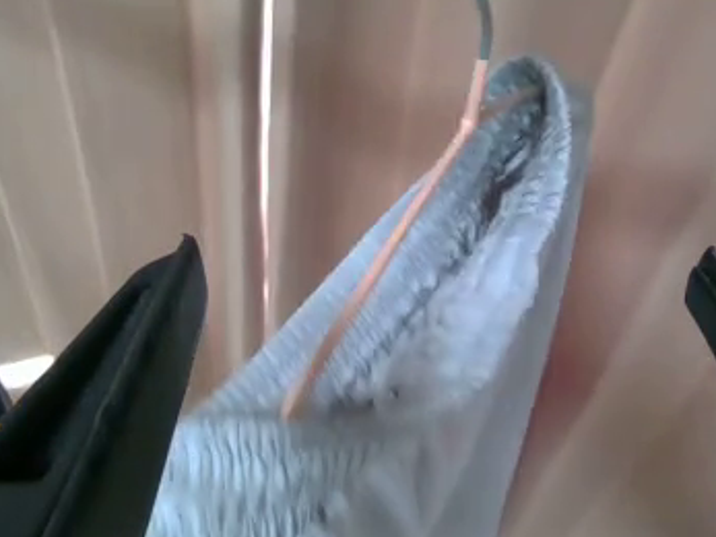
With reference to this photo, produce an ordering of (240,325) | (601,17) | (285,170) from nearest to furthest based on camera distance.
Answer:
(601,17), (285,170), (240,325)

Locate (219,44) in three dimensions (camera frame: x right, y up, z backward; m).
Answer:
(-0.112, 0.184, -0.568)

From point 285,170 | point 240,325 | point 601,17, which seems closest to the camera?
point 601,17

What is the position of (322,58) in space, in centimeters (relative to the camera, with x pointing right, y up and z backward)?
(-2.6, 16.6, -54.2)

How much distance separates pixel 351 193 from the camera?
630 mm

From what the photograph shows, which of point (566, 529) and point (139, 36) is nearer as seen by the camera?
point (139, 36)

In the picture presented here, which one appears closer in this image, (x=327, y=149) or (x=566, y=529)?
(x=327, y=149)

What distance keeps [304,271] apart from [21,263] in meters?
0.46

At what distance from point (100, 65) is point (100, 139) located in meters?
0.10

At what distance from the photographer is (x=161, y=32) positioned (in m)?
0.58

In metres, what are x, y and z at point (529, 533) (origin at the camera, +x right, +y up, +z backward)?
(0.271, -0.418, -1.019)

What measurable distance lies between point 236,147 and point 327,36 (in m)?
0.16

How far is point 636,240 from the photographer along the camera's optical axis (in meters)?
0.58

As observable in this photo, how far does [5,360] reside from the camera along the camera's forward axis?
1209 mm

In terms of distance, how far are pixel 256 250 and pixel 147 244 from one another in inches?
6.26

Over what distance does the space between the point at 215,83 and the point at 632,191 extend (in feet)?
1.21

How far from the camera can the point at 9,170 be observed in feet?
2.66

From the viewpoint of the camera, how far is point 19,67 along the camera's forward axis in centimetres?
69.3

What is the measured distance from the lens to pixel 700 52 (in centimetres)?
45.2

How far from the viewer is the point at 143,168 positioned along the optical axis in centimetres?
71.3

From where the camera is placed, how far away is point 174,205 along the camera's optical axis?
0.74 m

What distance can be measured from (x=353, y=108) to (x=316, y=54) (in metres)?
0.05

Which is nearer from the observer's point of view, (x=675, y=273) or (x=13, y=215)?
(x=675, y=273)
